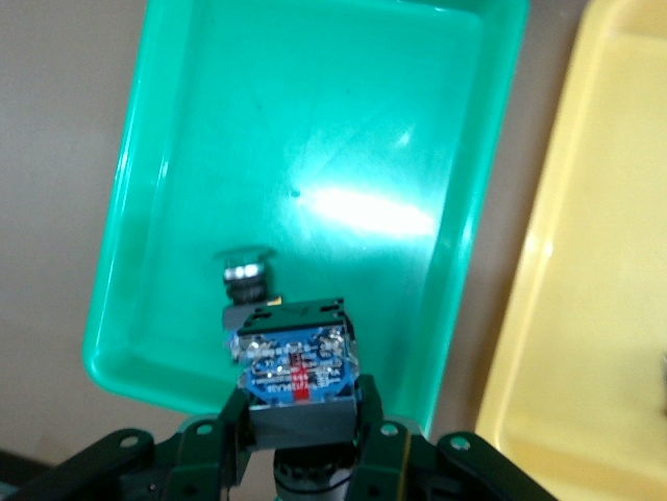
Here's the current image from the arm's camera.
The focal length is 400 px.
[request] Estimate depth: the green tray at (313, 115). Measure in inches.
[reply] 11.4 inches
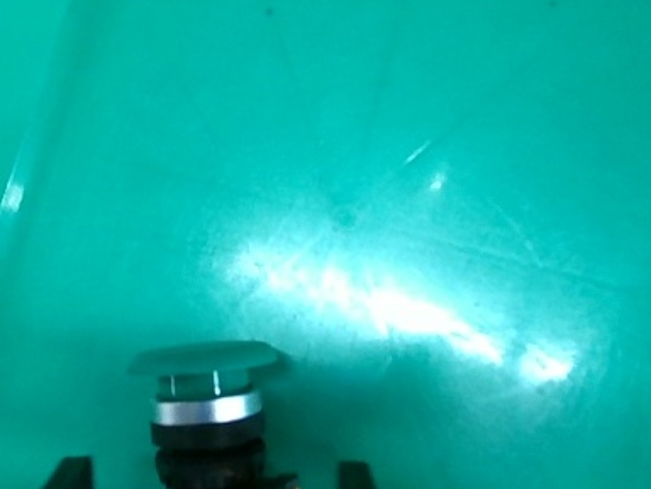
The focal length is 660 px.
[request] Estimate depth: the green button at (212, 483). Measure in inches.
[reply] 6.1 inches
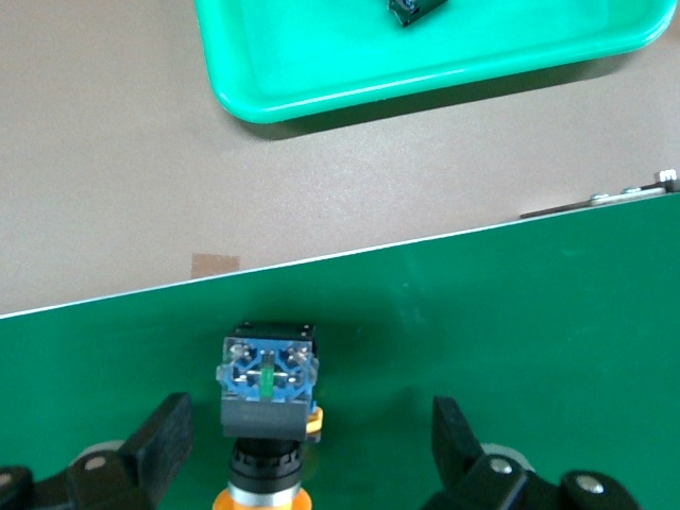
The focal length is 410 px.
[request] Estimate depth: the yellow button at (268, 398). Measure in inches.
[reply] 5.9 inches
